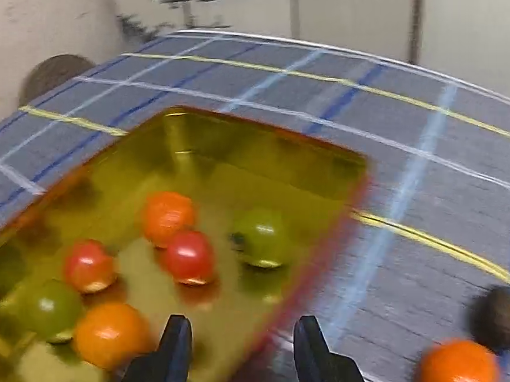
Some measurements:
Would a ruler show the red tomato near (189, 256) as wider than 60 millimeters? Return a boolean.
False
How far apart, point to point, are the red tomato near (189, 256) and the orange fruit near (111, 333)? Use a full sentence.
The vector from the red tomato near (189, 256) to the orange fruit near (111, 333) has a length of 62 millimeters.
please estimate depth for the orange fruit near (111, 333)
Use a full sentence.
As far as I can tell, the orange fruit near (111, 333) is 165 millimeters from the camera.
I want to know how far the red tomato near (189, 256) is from the camera. Use a full sentence.
Along the camera's viewing axis, the red tomato near (189, 256) is 203 millimeters out.
Give the depth of the small round brown rough-skinned fruit near (496, 315) relative to the camera. Use a full sentence.
The small round brown rough-skinned fruit near (496, 315) has a depth from the camera of 149 millimeters.
